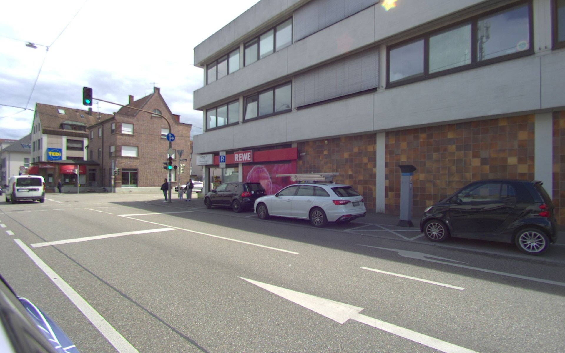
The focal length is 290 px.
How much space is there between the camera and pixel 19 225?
385 inches

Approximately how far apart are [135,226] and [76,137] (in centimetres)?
5536

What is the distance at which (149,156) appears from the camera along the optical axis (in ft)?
135

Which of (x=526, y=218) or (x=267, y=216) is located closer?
(x=526, y=218)

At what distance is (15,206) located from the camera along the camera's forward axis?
17.5 m

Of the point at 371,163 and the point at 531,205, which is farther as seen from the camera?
the point at 371,163

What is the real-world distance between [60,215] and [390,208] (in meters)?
14.2

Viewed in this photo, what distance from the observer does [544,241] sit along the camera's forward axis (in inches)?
236

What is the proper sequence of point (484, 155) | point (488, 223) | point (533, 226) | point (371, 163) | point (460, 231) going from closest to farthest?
point (533, 226) → point (488, 223) → point (460, 231) → point (484, 155) → point (371, 163)

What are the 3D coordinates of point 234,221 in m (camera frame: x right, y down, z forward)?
(-1.64, 1.69, 11.21)

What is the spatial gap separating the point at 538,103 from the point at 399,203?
210 inches

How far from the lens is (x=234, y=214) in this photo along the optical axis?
13.5 m

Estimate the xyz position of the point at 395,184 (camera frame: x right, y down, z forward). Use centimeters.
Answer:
(482, 36, 1213)

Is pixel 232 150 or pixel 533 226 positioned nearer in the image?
pixel 533 226

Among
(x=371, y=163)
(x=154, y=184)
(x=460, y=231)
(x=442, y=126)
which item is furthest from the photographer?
(x=154, y=184)

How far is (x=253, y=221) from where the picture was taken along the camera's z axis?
36.5 ft

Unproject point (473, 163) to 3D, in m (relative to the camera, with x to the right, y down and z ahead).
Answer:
(6.68, -0.38, 10.02)

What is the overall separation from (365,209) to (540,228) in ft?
15.0

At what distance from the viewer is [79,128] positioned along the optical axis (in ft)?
185

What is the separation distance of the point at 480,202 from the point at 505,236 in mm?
816

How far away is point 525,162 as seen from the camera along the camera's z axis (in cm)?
906

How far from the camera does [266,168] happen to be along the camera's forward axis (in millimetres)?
18367

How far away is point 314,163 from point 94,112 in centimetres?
6281
